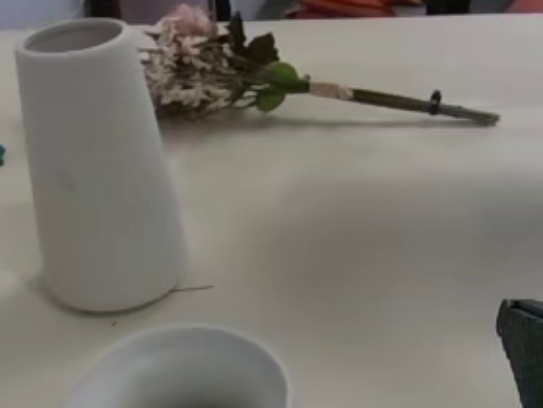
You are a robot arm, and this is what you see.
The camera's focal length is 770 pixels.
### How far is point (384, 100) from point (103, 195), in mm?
Best guess: 275 millimeters.

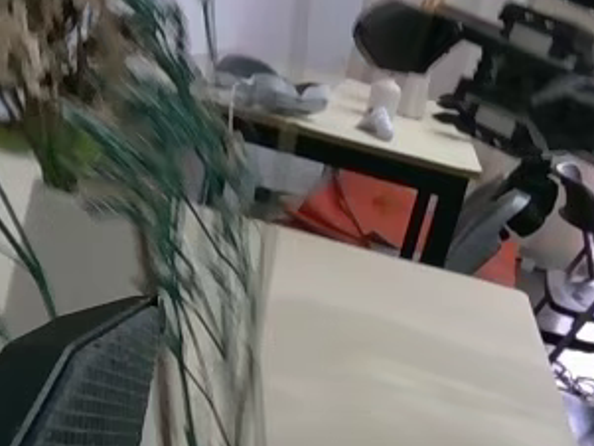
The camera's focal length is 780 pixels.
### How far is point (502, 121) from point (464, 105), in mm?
Best guess: 21 millimeters.

